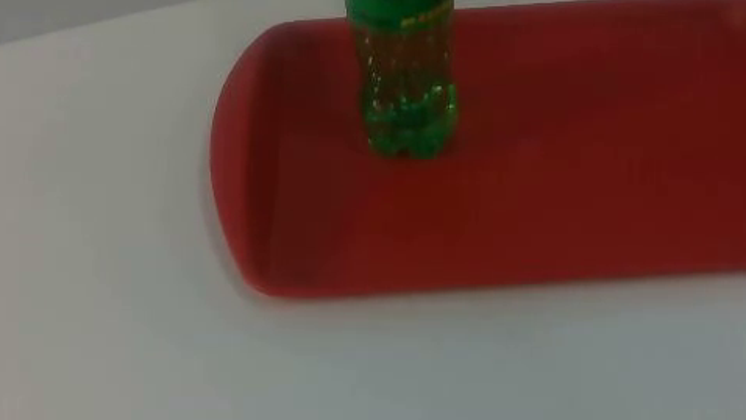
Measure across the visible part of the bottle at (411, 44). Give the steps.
Actual size ≈ 5.3 cm
Edge pixels: (356, 47), (450, 43)
Apparent size = √((450 − 356)² + (47 − 43)²) = 94 px
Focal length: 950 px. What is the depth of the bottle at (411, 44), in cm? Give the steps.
Distance from the camera = focal length × actual size / apparent size = 950 × 5.3 / 94 = 53.6 cm
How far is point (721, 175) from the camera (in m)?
0.566
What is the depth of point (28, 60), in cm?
67.9
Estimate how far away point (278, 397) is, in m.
0.482
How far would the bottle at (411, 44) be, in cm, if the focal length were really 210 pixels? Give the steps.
Distance from the camera = focal length × actual size / apparent size = 210 × 5.3 / 94 = 11.8 cm
